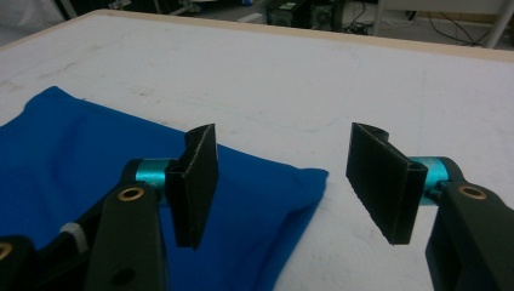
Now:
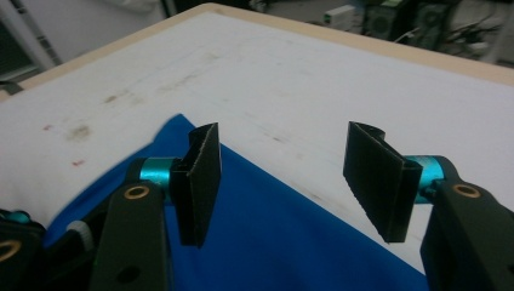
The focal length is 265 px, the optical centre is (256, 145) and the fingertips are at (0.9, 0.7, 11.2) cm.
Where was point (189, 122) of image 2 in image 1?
[64, 92]
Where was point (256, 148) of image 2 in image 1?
[124, 102]
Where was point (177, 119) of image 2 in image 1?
[50, 90]
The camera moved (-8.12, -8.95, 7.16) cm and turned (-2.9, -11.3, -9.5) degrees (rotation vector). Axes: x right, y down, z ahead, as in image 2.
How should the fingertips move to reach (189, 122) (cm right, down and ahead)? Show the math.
Same point in image 1: (64, 92)
Lens distortion: small
Corrected for the turn = (64, 92) rotated by (2.9, 11.3, 9.5) degrees = (143, 60)
Disparity in y = 60 - 122 = -62 px
Pixels from centre = 60 - 145 = -85 px
Depth = (focal length · move down - pixels from centre · move ahead) / disparity = (265 · (-8.95) - (-85) · 7.16) / (-62) = (-2371.75 - (-608.6)) / (-62) = -1763.15 / (-62) = 28.4 cm
Right of the camera = (x - centre x) · depth / focal length = (189 - 256) · 28.4 / 265 = -7.2 cm
Down from the camera = (y - centre y) · depth / focal length = (122 - 145) · 28.4 / 265 = -2.5 cm
From the fingertips = (right, down, depth) - fingertips = (-7.2, -2.5, 28.4) - (0.9, 0.7, 11.2) = (-8.1, -3.2, 17.2) cm
Between the fingers? no
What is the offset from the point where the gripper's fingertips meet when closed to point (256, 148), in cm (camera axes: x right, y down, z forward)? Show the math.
Same point in image 1: (124, 102)
Lens distortion: small
Corrected for the turn = (124, 102) rotated by (2.9, 11.3, 9.5) degrees = (192, 76)
Disparity in y = 76 - 148 = -72 px
Pixels from centre = 76 - 145 = -69 px
Depth = (focal length · move down - pixels from centre · move ahead) / disparity = (265 · (-8.95) - (-69) · 7.16) / (-72) = (-2371.75 - (-494.04)) / (-72) = -1877.71 / (-72) = 26.1 cm
Right of the camera = (x - centre x) · depth / focal length = (256 - 256) · 26.1 / 265 = 0.0 cm
Down from the camera = (y - centre y) · depth / focal length = (148 - 145) · 26.1 / 265 = 0.3 cm
From the fingertips = (right, down, depth) - fingertips = (0.0, 0.3, 26.1) - (0.9, 0.7, 11.2) = (-0.9, -0.4, 14.9) cm
Between the fingers? no
